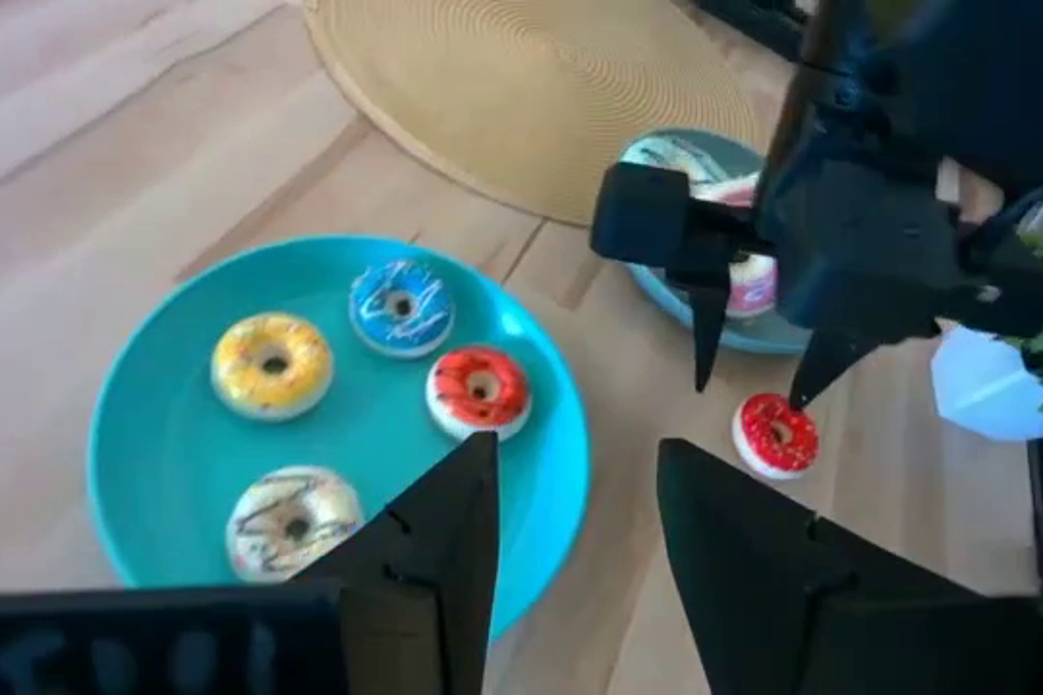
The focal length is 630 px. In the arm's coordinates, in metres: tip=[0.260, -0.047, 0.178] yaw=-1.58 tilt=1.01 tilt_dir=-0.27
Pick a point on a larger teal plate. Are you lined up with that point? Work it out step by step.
Larger teal plate: pixel (161, 387)
Where the gripper would land if lowered vertically: (381, 647)
Offset right in the picture ≈ -0.108 m
Offset up in the picture ≈ 0.092 m
Picture right, in the arm's axes = (cos(yaw), sin(yaw)) = (cos(-1.58), sin(-1.58)) = (-0.009, -1.000)
Picture up, in the arm's axes = (-sin(yaw), cos(yaw)) = (1.000, -0.009)
Move = offset right × picture right + offset up × picture up = -0.108 × (-0.009, -1.000) + 0.092 × (1.000, -0.009) = (0.093, 0.107) m
Goal = tip + move = (0.260, -0.047) + (0.093, 0.107) = (0.353, 0.060) m
Distance to move = √(0.093² + 0.107²) = 0.142 m
Lined up (within 0.02 m)? 0.142 ≥ 0.02, so no
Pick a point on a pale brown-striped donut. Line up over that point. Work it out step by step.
Pale brown-striped donut: pixel (294, 512)
Where the gripper would land if lowered vertically: (381, 647)
Offset right in the picture ≈ -0.044 m
Offset up in the picture ≈ 0.045 m
Picture right, in the arm's axes = (cos(yaw), sin(yaw)) = (cos(-1.58), sin(-1.58)) = (-0.009, -1.000)
Picture up, in the arm's axes = (-sin(yaw), cos(yaw)) = (1.000, -0.009)
Move = offset right × picture right + offset up × picture up = -0.044 × (-0.009, -1.000) + 0.045 × (1.000, -0.009) = (0.045, 0.044) m
Goal = tip + move = (0.260, -0.047) + (0.045, 0.044) = (0.305, -0.003) m
Distance to move = √(0.045² + 0.044²) = 0.063 m
Lined up to begin with (within 0.02 m)? 0.063 ≥ 0.02, so no
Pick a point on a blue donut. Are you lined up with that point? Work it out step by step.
Blue donut: pixel (402, 307)
Where the gripper would land if lowered vertically: (381, 647)
Offset right in the picture ≈ -0.015 m, after correcting for the viewing angle (in raw pixels, the point is right of the landing spot)
Offset up in the picture ≈ 0.149 m
Picture right, in the arm's axes = (cos(yaw), sin(yaw)) = (cos(-1.58), sin(-1.58)) = (-0.009, -1.000)
Picture up, in the arm's axes = (-sin(yaw), cos(yaw)) = (1.000, -0.009)
Move = offset right × picture right + offset up × picture up = -0.015 × (-0.009, -1.000) + 0.149 × (1.000, -0.009) = (0.149, 0.014) m
Goal = tip + move = (0.260, -0.047) + (0.149, 0.014) = (0.409, -0.033) m
Distance to move = √(0.149² + 0.014²) = 0.150 m
Lined up (within 0.02 m)? 0.150 ≥ 0.02, so no
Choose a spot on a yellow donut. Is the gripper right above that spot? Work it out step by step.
Yellow donut: pixel (271, 361)
Where the gripper would land if lowered vertically: (381, 647)
Offset right in the picture ≈ -0.068 m
Offset up in the picture ≈ 0.109 m
Picture right, in the arm's axes = (cos(yaw), sin(yaw)) = (cos(-1.58), sin(-1.58)) = (-0.009, -1.000)
Picture up, in the arm's axes = (-sin(yaw), cos(yaw)) = (1.000, -0.009)
Move = offset right × picture right + offset up × picture up = -0.068 × (-0.009, -1.000) + 0.109 × (1.000, -0.009) = (0.110, 0.067) m
Goal = tip + move = (0.260, -0.047) + (0.110, 0.067) = (0.370, 0.020) m
Distance to move = √(0.110² + 0.067²) = 0.129 m
Lined up (within 0.02 m)? 0.129 ≥ 0.02, so no
